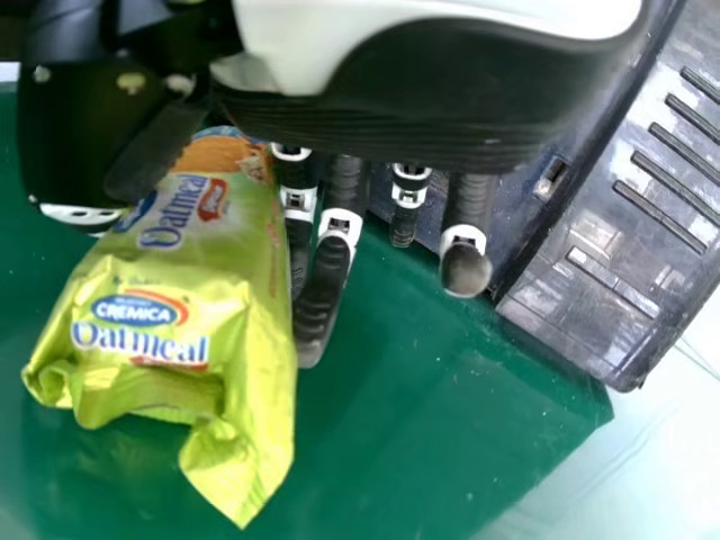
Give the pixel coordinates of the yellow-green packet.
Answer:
[170,305]

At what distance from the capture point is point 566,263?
0.554ft

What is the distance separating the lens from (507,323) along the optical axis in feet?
0.63

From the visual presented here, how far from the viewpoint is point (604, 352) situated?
169 millimetres
